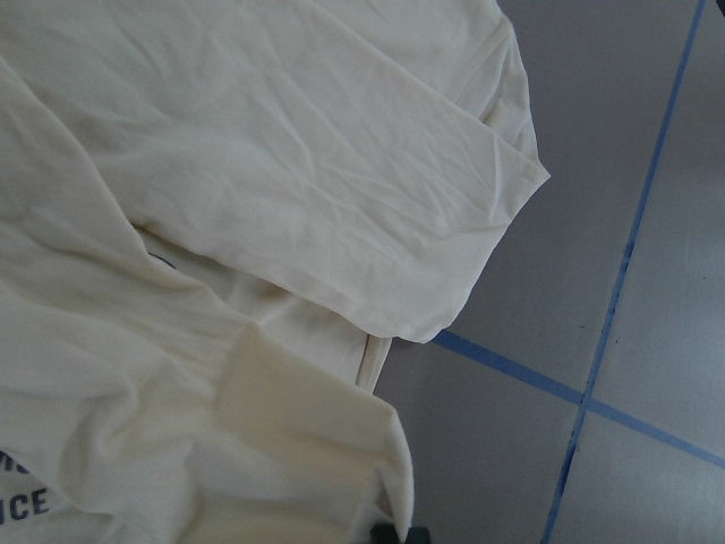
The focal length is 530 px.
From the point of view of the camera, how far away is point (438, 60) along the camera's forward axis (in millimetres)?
294

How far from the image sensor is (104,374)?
0.184 metres

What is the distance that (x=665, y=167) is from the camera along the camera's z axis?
1.522 ft

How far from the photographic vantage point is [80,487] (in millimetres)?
179

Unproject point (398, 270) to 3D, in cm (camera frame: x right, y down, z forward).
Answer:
(1.8, -0.2, 27.1)

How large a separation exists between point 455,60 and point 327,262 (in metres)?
0.146

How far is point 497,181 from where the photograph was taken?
1.047 ft

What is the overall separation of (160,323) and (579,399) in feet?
1.085

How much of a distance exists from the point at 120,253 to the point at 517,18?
0.909 feet

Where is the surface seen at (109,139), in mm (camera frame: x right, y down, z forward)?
(-93, -50, 193)

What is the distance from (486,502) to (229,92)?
0.299 metres

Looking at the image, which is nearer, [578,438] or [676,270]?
[578,438]

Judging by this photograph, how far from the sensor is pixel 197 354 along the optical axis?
212 mm

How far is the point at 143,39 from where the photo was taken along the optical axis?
7.87 inches

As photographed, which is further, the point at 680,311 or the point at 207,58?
the point at 680,311

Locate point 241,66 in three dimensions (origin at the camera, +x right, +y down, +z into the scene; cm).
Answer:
(-5.2, -8.9, 22.4)

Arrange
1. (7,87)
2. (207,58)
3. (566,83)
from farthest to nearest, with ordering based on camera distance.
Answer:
(566,83) → (207,58) → (7,87)

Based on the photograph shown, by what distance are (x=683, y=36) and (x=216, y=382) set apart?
0.496 m

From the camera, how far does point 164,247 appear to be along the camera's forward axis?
0.210 m

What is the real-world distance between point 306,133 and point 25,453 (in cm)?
16.8

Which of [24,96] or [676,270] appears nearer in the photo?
[24,96]

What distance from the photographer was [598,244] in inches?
16.11

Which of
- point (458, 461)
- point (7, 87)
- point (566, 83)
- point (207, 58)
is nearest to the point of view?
point (7, 87)
